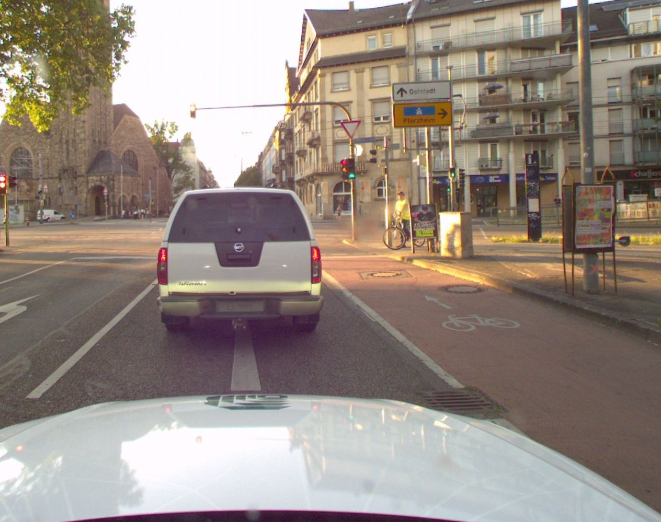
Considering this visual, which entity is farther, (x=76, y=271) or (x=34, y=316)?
(x=76, y=271)

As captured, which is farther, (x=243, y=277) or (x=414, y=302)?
(x=414, y=302)

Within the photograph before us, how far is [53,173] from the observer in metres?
72.1

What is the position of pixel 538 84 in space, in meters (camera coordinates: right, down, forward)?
(18.06, -15.82, 48.20)

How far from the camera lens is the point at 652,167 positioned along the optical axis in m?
48.9

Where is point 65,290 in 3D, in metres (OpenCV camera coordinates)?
(-5.01, 0.57, 8.91)

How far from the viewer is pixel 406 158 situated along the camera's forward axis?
49.3 meters

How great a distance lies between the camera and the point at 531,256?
1200cm

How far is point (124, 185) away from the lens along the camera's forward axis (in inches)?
2833

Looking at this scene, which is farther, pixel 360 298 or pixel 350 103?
pixel 350 103

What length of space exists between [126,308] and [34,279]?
450 cm

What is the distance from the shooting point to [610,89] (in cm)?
4904

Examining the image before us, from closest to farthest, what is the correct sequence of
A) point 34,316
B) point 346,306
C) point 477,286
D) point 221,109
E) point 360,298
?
point 34,316, point 346,306, point 360,298, point 477,286, point 221,109

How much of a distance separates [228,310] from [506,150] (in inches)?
1849

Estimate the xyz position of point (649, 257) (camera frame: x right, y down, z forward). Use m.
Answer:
(6.34, -0.15, 11.86)

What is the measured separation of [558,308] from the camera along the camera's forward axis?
7.44 metres

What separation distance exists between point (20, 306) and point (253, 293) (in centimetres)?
452

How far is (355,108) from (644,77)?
24.7 metres

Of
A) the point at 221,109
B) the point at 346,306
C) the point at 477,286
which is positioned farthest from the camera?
the point at 221,109

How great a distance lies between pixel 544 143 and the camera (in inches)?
1924

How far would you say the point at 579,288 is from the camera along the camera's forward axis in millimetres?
8197

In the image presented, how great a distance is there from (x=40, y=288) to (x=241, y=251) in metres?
6.26

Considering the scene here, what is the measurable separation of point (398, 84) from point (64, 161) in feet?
240
